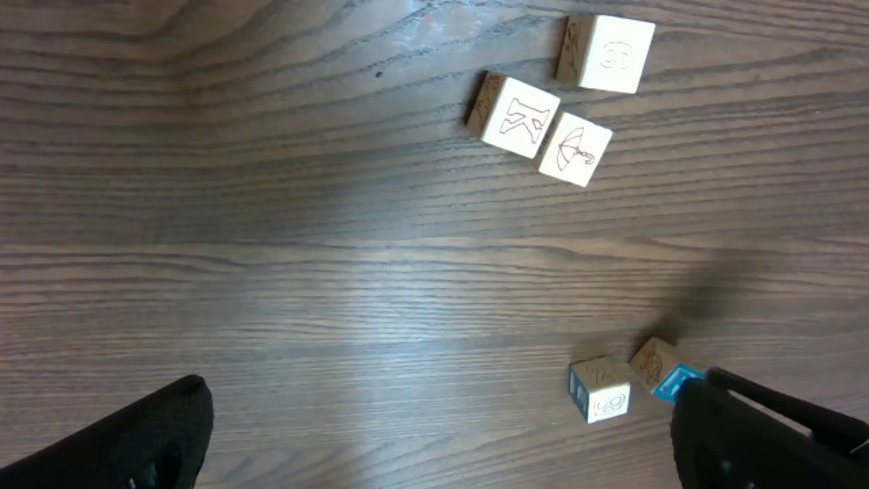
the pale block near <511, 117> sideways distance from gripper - right: 0.034 m
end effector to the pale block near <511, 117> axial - 0.135 m
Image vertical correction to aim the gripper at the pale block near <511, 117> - up
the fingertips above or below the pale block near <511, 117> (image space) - below
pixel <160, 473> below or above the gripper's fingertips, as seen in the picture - below
